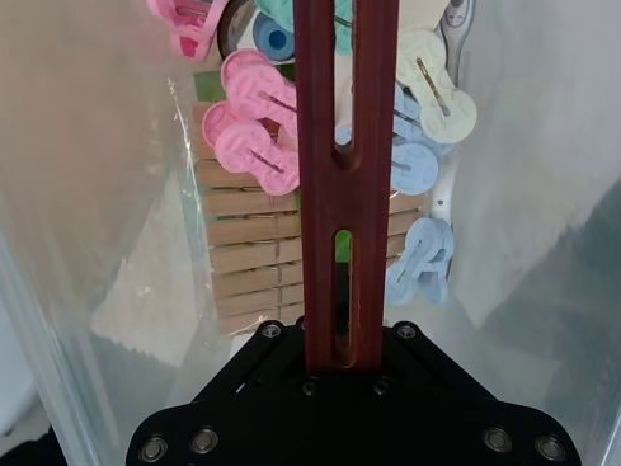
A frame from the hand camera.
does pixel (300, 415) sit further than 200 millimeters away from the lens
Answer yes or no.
No
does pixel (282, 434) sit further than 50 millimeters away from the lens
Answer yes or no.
Yes
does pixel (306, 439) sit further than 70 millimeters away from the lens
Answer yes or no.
Yes
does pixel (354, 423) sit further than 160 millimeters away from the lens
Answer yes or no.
No
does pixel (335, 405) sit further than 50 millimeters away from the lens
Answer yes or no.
Yes
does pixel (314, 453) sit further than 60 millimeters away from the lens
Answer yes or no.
Yes
